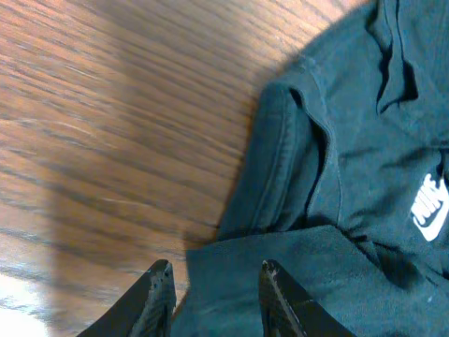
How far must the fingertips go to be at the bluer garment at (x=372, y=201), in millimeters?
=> 105
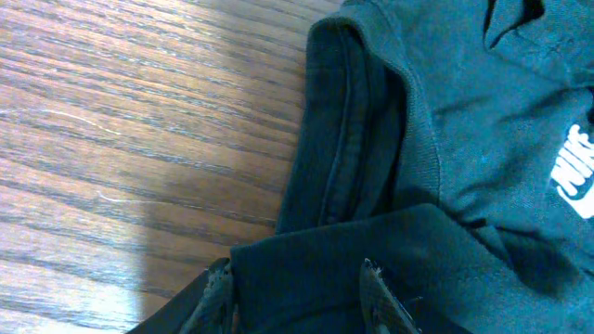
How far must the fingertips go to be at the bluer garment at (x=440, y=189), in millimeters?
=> 58
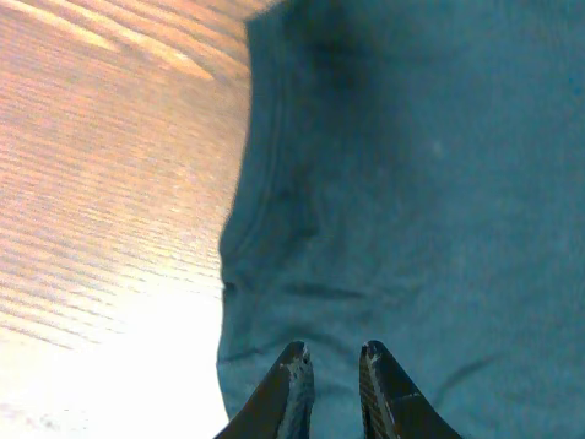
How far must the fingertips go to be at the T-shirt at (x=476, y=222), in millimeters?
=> 220
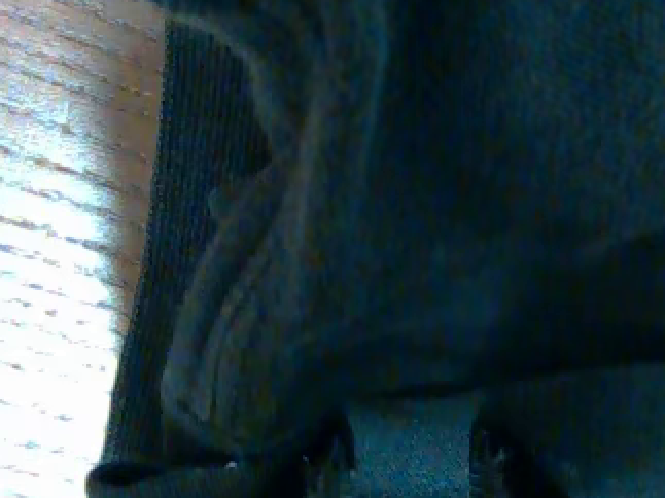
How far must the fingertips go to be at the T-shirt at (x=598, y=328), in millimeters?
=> 34
